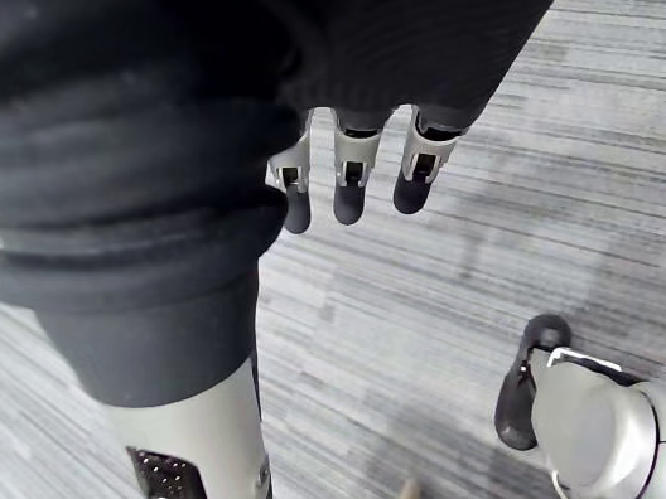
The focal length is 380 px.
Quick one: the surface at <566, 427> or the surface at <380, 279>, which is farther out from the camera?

The surface at <380, 279>, I'd say.

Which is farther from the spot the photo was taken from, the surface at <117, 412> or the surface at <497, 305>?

The surface at <497, 305> sits farther back.

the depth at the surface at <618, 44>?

I'd say 21.1 in.

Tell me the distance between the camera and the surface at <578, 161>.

Somewhere near 21.0 in.

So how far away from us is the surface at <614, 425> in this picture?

8.7 in.

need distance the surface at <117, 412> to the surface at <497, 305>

Approximately 21.9 in.

